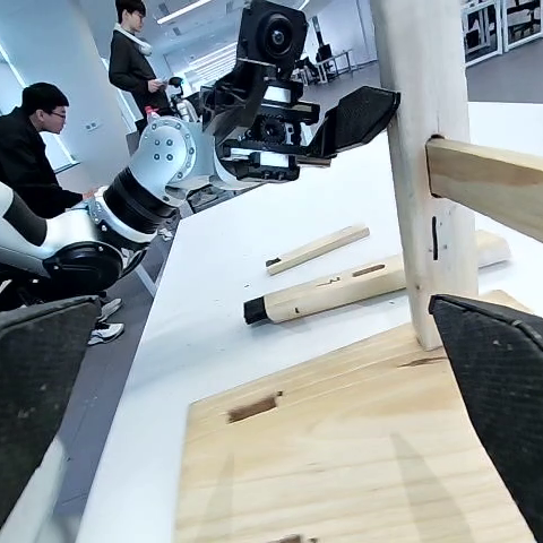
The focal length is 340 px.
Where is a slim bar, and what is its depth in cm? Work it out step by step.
Location: (317, 248)
Edges: (267, 269), (367, 227)
Span in the image = √((367 − 267)² + (269 − 227)²) = 108 px
Actual span ≈ 13.3 cm
Depth = focal length × actual span ÷ span in the image = 340 × 13.3 ÷ 108 = 41.9 cm
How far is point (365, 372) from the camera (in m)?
0.242
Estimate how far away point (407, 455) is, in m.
0.187
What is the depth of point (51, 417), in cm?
7.6
